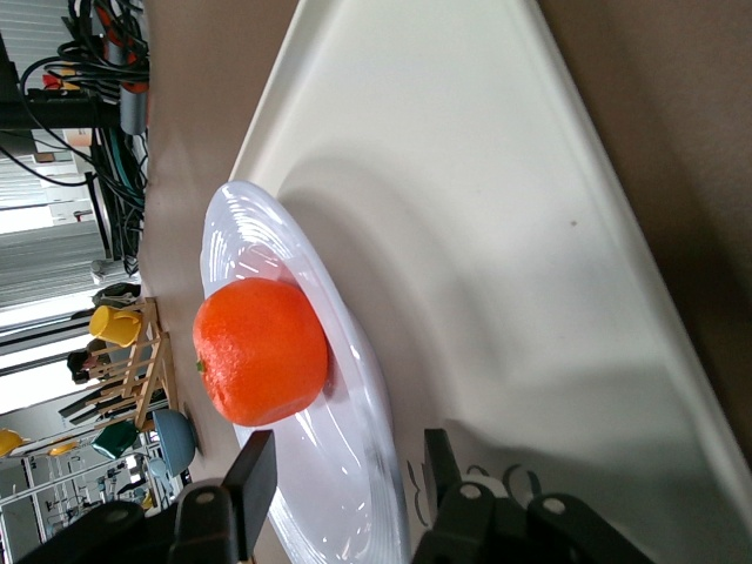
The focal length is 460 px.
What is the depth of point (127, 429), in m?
0.969
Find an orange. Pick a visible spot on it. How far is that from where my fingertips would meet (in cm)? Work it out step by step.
Where the fingertips would meet: at (348, 449), depth: about 16.4 cm
Orange: at (259, 350), depth: about 20.4 cm
Forward = object depth - fingertip depth = 20.4 - 16.4 = 4.0 cm
Right of the fingertips: about -4.3 cm
Down from the fingertips: about -3.0 cm
Distance = sqrt(forward^2 + right^2 + down^2) = sqrt(4.0^2 + (-4.3)^2 + (-3.0)^2) = 6.6 cm
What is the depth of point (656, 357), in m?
0.097
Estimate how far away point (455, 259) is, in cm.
14.5
